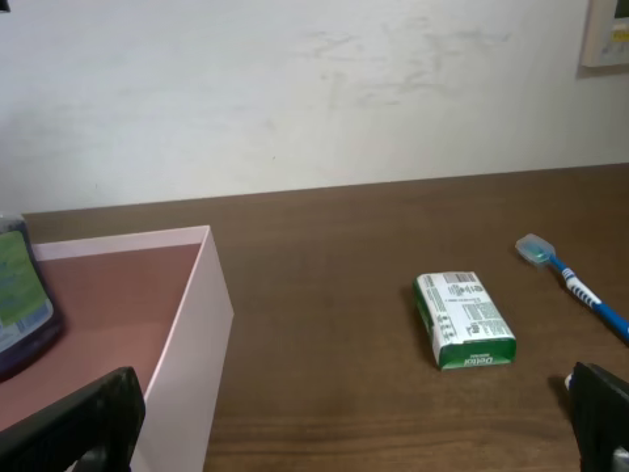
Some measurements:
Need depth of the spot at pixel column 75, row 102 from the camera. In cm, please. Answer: 58.2 cm
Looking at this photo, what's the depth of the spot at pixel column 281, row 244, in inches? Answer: 19.6 in
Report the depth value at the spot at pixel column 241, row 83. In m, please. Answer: 0.565 m
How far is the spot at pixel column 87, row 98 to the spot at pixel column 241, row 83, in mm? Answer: 206 mm
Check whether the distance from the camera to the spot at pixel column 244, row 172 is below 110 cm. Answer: yes
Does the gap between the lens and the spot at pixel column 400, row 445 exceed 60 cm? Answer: no
